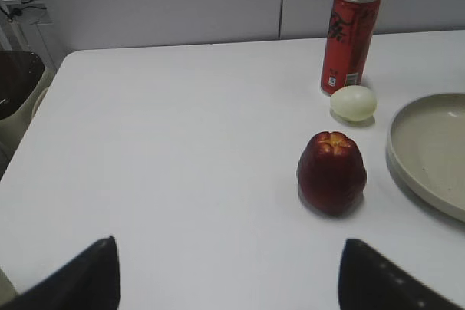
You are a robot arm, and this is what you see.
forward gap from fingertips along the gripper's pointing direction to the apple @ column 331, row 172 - 0.25 m.
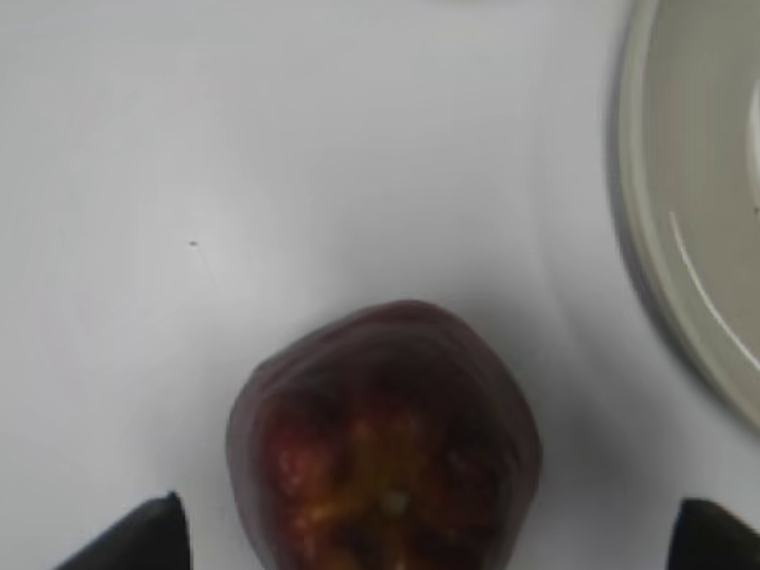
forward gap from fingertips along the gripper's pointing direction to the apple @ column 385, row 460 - 0.03 m.
